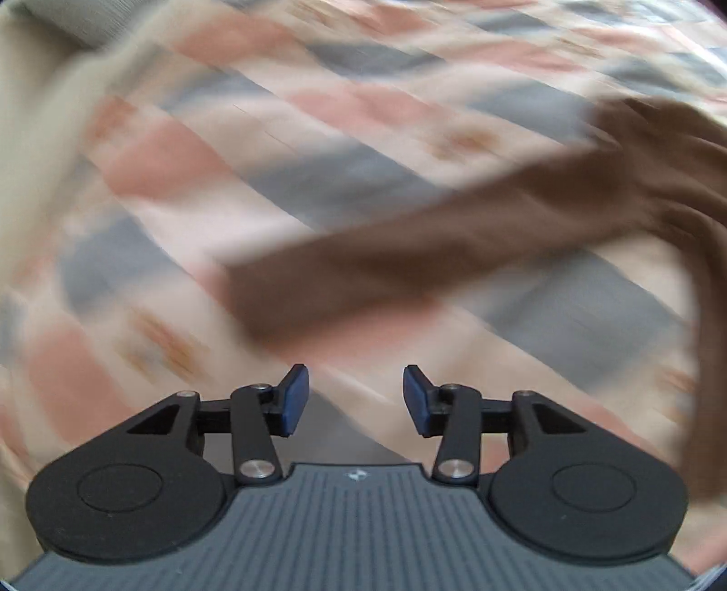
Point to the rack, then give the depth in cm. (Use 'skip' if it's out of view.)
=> skip
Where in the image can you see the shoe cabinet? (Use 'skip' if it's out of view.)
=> skip
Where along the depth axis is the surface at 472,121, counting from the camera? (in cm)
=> 33.6
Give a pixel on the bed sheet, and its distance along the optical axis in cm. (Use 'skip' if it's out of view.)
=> 317,122, 35.0cm
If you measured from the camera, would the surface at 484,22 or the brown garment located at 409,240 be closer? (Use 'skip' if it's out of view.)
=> brown garment located at 409,240
